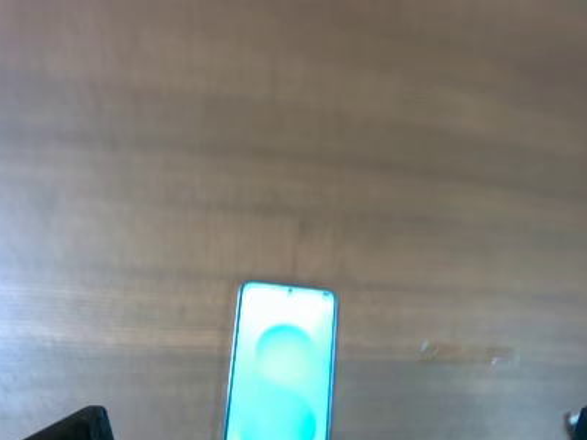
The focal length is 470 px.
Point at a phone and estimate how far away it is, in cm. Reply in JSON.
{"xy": [278, 402], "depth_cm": 32.2}
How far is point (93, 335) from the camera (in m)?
0.296
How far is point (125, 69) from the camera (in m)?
0.341
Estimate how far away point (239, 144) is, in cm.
35.7
